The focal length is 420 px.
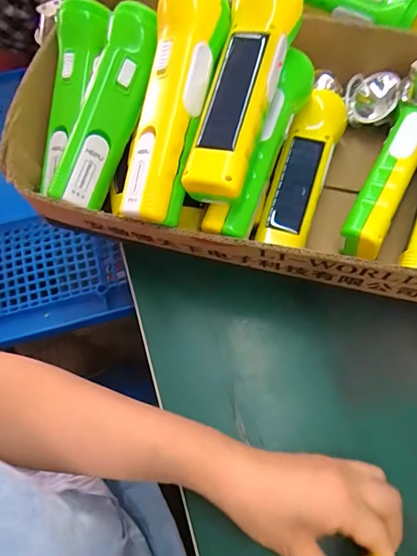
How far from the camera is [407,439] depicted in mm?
324

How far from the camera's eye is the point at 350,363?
0.34m

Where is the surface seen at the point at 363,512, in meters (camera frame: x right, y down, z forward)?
(0.094, 0.142, 0.239)

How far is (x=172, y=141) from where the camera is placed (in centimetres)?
30.6

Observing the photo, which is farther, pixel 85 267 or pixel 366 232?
pixel 85 267

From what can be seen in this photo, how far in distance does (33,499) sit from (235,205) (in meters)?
0.22

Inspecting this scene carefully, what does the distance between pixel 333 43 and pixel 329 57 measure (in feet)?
0.04

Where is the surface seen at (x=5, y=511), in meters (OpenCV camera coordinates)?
(-0.091, 0.106, 0.182)

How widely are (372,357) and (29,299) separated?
463 millimetres

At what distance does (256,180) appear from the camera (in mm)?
325

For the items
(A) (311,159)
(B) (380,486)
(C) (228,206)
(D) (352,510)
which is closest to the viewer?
(D) (352,510)

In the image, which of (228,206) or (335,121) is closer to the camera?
(228,206)

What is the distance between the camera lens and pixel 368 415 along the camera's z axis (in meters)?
0.33

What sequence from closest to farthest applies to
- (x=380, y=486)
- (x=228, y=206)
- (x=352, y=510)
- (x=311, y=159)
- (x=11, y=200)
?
1. (x=352, y=510)
2. (x=380, y=486)
3. (x=228, y=206)
4. (x=311, y=159)
5. (x=11, y=200)

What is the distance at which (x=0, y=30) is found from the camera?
2.698 ft

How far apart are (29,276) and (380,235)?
477 millimetres

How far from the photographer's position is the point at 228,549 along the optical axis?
0.30 meters

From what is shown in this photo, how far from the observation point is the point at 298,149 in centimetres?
37.8

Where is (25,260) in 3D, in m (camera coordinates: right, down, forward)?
(-0.262, -0.020, 0.622)

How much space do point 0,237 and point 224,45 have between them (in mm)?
451

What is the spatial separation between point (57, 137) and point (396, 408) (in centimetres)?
36.0

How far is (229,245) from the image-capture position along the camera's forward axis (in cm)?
31.0

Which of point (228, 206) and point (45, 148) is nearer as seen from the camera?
point (228, 206)
